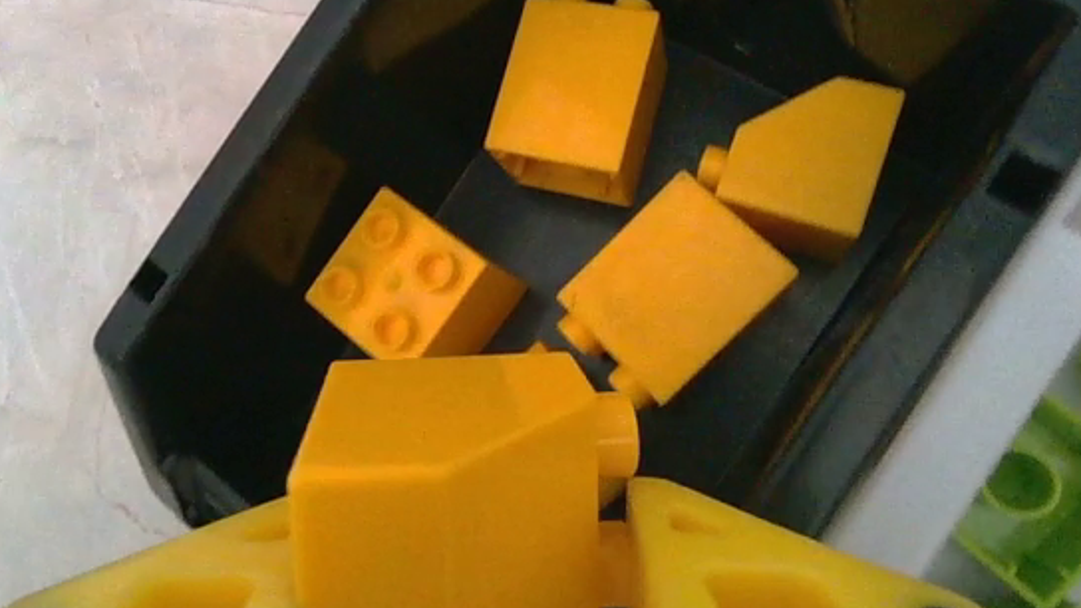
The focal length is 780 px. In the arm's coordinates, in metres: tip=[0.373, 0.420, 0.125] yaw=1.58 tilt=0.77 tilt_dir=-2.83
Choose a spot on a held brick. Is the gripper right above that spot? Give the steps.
Held brick: pixel (446, 501)
Spot straight below the gripper: (478, 529)
Gap right in the image ≈ 0.006 m (measured in the arm's xy plane; from this camera angle, the point appears left of the landing spot)
Gap up in the image ≈ 0.005 m
Image right, in the arm's axes = (cos(yaw), sin(yaw)) = (cos(1.58), sin(1.58)) = (-0.009, 1.000)
Image up, in the arm's axes = (-sin(yaw), cos(yaw)) = (-1.000, -0.009)
Move = gap right · image right + gap up · image up = 0.006 · (-0.009, 1.000) + 0.005 · (-1.000, -0.009) = (-0.005, 0.006) m
Target = tip + move = (0.373, 0.420) + (-0.005, 0.006) = (0.368, 0.426) m
Length of the move = √((-0.005)² + 0.006²) = 0.008 m
Lined up (within 0.02 m)? 0.008 < 0.02, so yes
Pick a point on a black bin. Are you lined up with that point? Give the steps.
Black bin: pixel (237, 213)
Spot straight below the gripper: (478, 529)
Gap right in the image ≈ -0.056 m
Gap up in the image ≈ 0.054 m
Image right, in the arm's axes = (cos(yaw), sin(yaw)) = (cos(1.58), sin(1.58)) = (-0.009, 1.000)
Image up, in the arm's axes = (-sin(yaw), cos(yaw)) = (-1.000, -0.009)
Move = gap right · image right + gap up · image up = -0.056 · (-0.009, 1.000) + 0.054 · (-1.000, -0.009) = (-0.053, -0.056) m
Target = tip + move = (0.373, 0.420) + (-0.053, -0.056) = (0.320, 0.364) m
Length of the move = √((-0.053)² + (-0.056)²) = 0.077 m
Lined up (within 0.02 m)? 0.077 ≥ 0.02, so no
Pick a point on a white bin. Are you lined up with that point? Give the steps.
White bin: pixel (972, 392)
Spot straight below the gripper: (478, 529)
Gap right in the image ≈ 0.061 m
Gap up in the image ≈ 0.016 m
Image right, in the arm's axes = (cos(yaw), sin(yaw)) = (cos(1.58), sin(1.58)) = (-0.009, 1.000)
Image up, in the arm's axes = (-sin(yaw), cos(yaw)) = (-1.000, -0.009)
Move = gap right · image right + gap up · image up = 0.061 · (-0.009, 1.000) + 0.016 · (-1.000, -0.009) = (-0.017, 0.061) m
Target = tip + move = (0.373, 0.420) + (-0.017, 0.061) = (0.356, 0.481) m
Length of the move = √((-0.017)² + 0.061²) = 0.063 m
Lined up (within 0.02 m)? 0.063 ≥ 0.02, so no
